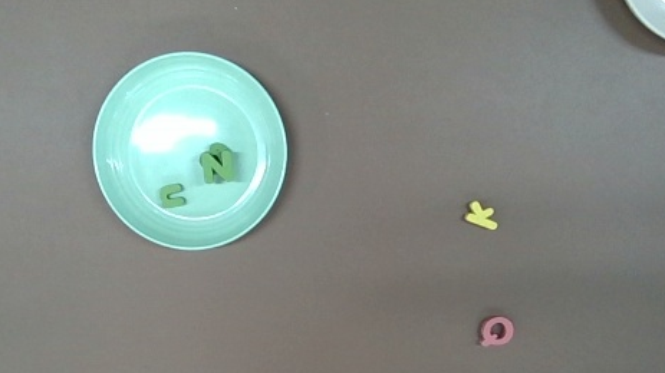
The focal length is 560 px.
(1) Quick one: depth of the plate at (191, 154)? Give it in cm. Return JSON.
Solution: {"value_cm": 59}
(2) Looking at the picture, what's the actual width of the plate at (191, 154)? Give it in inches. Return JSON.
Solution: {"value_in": 8}
